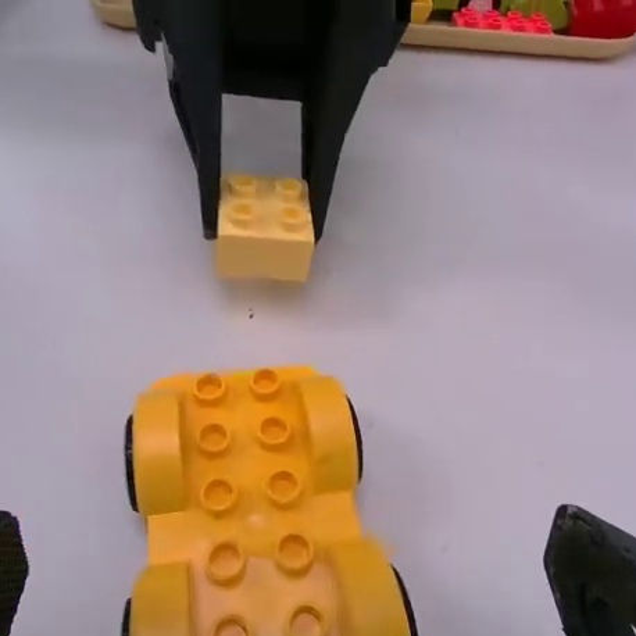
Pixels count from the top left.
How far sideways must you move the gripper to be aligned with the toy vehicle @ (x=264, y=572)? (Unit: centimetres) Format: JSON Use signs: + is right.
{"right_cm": -0.4}
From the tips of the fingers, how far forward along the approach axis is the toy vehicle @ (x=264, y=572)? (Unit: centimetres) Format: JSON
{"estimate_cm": 1.7}
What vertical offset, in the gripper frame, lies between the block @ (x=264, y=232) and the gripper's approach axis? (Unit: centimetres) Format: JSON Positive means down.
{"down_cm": -2.6}
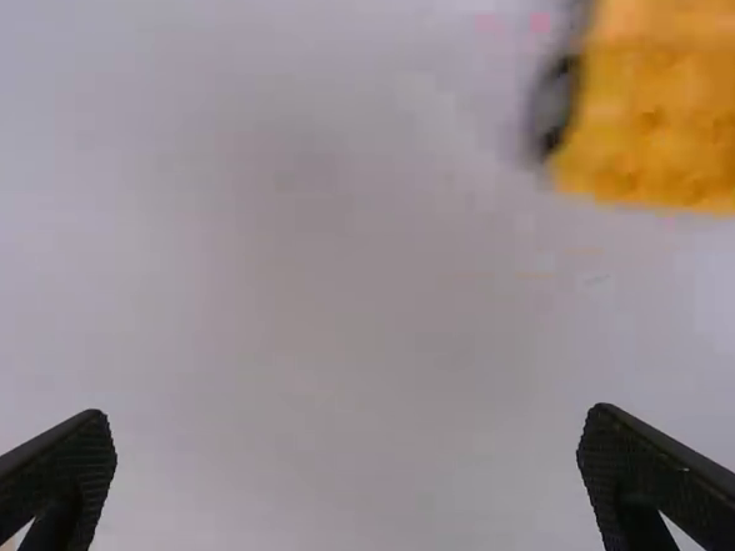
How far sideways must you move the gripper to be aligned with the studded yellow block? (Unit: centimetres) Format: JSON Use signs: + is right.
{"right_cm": 7.6}
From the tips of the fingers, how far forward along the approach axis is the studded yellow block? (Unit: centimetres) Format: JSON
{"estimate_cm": 5.3}
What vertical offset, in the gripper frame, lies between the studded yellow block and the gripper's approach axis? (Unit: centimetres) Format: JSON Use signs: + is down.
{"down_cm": -4.6}
